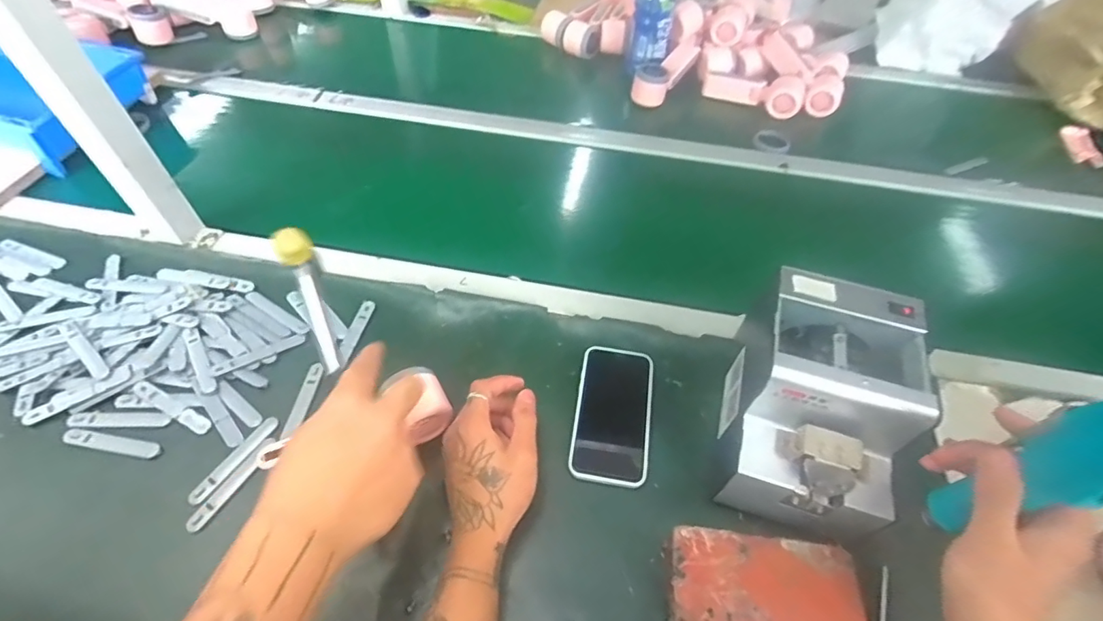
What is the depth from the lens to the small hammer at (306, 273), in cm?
40.2
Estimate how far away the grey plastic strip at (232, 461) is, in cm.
48.9
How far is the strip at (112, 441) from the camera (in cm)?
49.4
